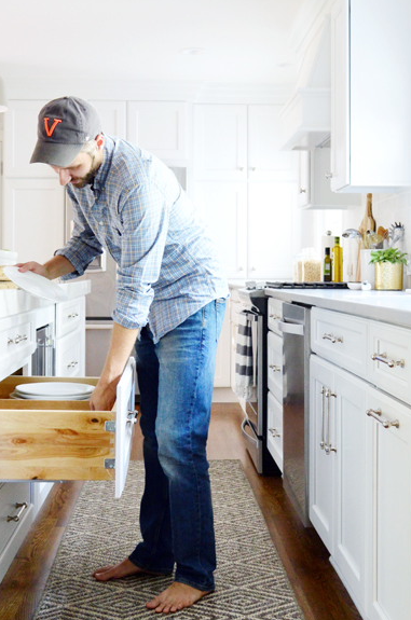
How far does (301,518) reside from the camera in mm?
2685

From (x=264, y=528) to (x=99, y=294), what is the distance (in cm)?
337

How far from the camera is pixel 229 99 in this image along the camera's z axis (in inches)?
246

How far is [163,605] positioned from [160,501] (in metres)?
0.34

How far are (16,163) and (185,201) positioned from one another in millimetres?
4138

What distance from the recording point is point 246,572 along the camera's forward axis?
2.34m

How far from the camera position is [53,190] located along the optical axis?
5964 mm

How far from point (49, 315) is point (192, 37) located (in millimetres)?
2854

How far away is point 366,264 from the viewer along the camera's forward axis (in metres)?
3.67

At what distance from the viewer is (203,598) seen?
6.97 ft

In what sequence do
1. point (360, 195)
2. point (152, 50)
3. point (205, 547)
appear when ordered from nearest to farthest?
point (205, 547) < point (360, 195) < point (152, 50)

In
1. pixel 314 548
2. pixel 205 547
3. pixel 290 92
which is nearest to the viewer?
pixel 205 547

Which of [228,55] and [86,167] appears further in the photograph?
[228,55]

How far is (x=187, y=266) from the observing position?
2.11 meters

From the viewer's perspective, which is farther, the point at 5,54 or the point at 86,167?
the point at 5,54

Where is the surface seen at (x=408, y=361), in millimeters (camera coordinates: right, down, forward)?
(400, 103, 1518)

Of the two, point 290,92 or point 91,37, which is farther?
point 290,92

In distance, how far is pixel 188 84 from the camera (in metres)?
6.09

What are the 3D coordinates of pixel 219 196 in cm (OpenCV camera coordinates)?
(11, -91, 622)

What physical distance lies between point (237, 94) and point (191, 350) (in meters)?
4.56

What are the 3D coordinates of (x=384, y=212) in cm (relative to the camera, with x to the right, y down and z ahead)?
(92, -50, 399)

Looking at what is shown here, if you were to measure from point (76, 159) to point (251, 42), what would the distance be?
3605 mm

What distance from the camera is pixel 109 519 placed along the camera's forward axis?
9.46ft
